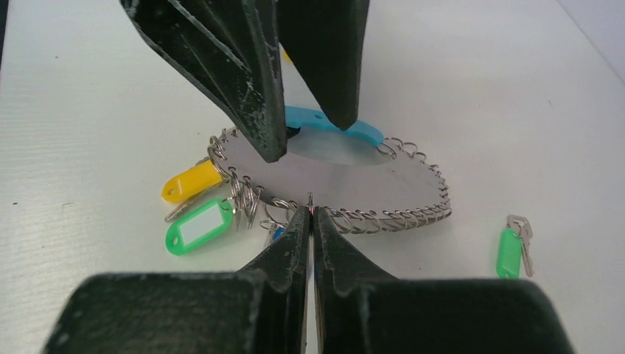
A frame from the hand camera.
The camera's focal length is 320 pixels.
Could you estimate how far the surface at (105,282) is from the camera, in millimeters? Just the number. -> 34
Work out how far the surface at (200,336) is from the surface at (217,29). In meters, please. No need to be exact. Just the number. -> 0.11
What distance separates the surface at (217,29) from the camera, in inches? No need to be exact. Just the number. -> 5
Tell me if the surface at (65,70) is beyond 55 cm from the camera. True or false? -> false
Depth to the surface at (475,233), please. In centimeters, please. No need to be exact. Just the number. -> 26
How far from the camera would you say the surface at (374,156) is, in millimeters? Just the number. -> 264
